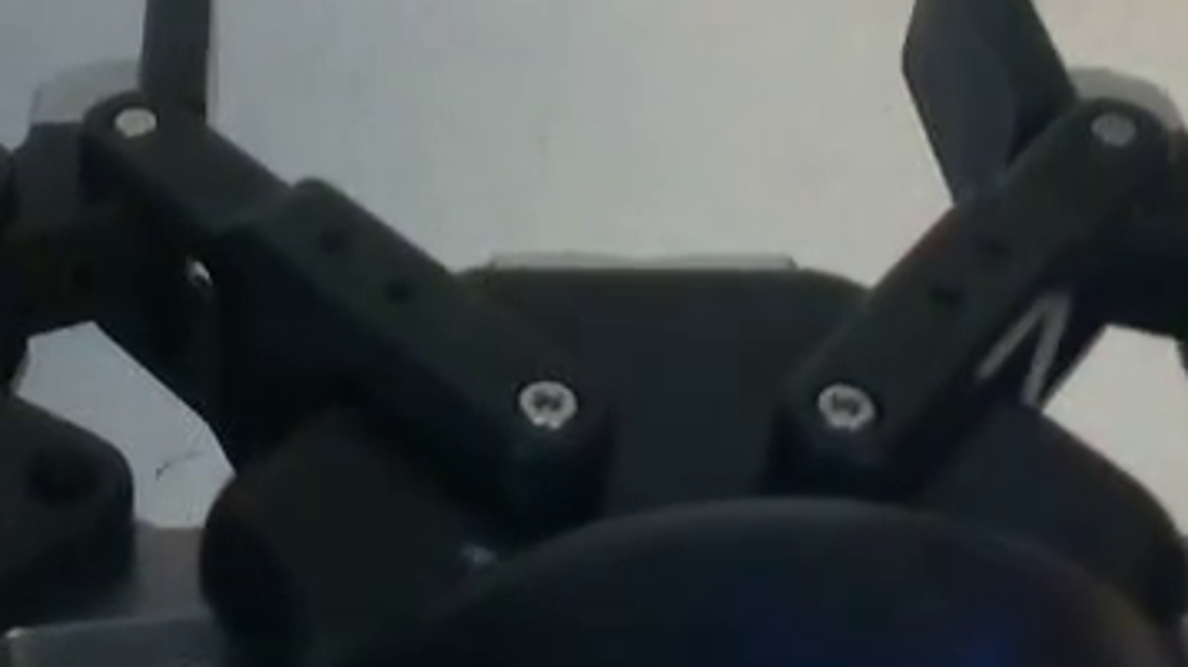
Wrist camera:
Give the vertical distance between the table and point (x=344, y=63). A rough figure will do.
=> 0 cm.
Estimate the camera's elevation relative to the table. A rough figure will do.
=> 36 cm.
